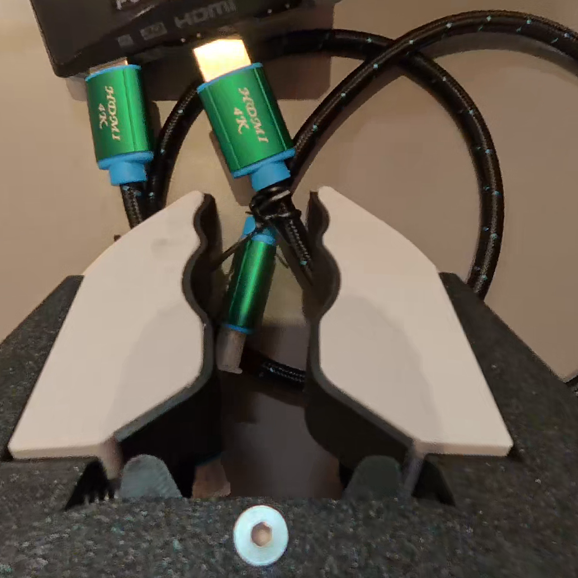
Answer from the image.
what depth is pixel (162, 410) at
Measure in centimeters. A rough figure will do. The depth is 7 centimeters.
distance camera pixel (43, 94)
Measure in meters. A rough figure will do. The depth is 0.14 meters.
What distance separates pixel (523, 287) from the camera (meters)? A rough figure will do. Somewhere near 0.16 meters.
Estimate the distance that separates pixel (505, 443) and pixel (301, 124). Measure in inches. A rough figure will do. 4 inches or so.
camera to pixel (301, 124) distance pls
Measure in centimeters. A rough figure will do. Estimated at 15 centimeters.
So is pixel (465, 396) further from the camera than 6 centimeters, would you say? Yes.
